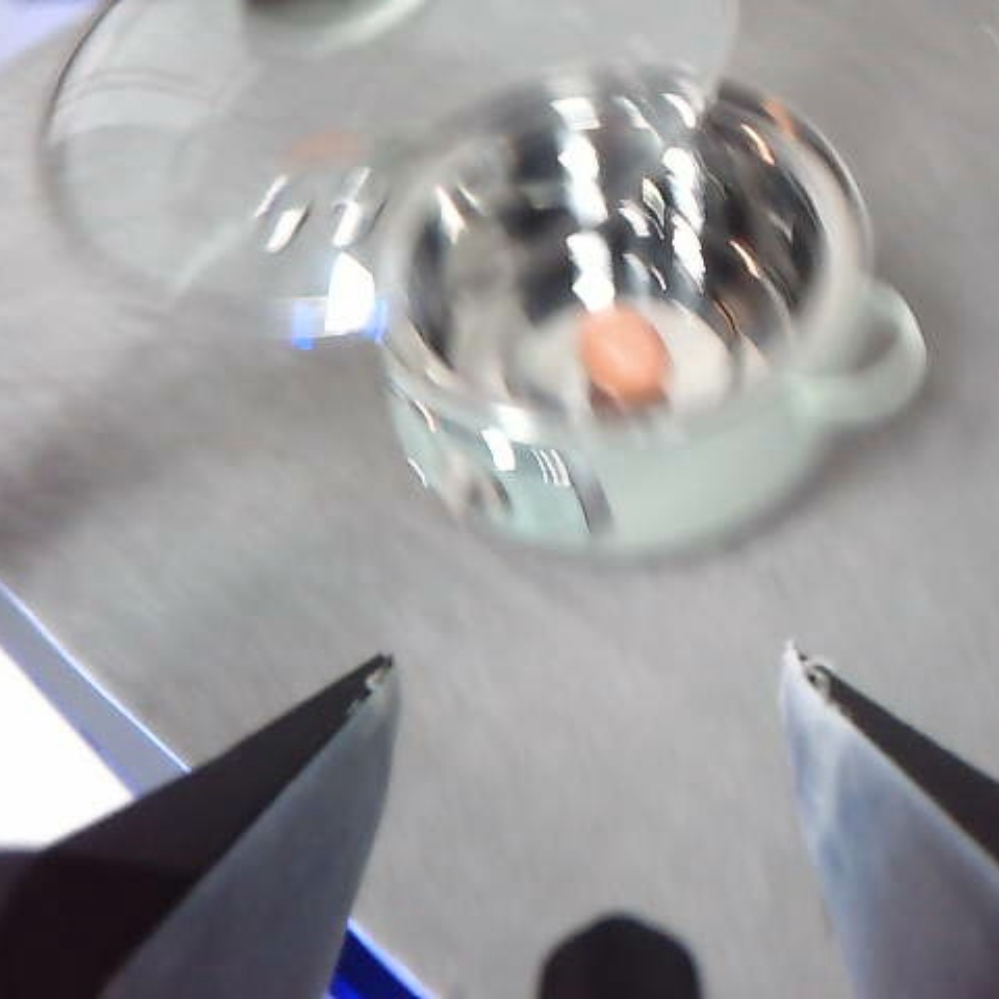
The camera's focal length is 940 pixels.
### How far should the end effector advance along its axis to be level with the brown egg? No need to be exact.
Around 37cm to go.

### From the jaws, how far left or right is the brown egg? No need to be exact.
Roughly 1cm right for the brown egg.

